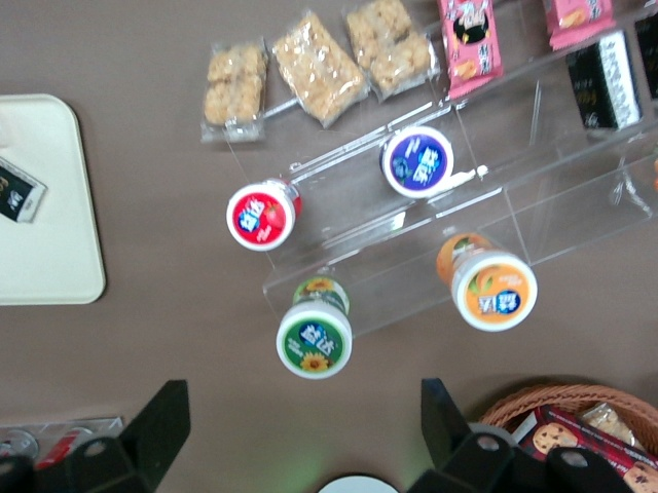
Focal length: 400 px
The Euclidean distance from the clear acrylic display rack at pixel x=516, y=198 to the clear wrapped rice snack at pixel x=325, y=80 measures 26.2 cm.
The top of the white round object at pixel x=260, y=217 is 17.2 cm above the table.
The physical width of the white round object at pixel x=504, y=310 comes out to 5.7 cm.
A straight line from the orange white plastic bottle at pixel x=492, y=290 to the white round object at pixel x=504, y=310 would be 1.8 cm long.
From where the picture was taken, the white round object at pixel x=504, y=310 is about 27.1 cm away.
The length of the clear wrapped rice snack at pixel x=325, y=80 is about 10.7 cm.
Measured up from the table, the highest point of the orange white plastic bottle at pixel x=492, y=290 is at 23.2 cm.
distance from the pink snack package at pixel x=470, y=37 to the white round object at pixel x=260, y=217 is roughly 26.9 cm
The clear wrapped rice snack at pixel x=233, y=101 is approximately 6.3 cm in width.
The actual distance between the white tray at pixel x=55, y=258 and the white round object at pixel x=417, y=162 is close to 49.3 cm.
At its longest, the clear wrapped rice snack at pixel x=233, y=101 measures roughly 10.8 cm.
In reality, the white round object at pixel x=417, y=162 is 5.6 cm wide.
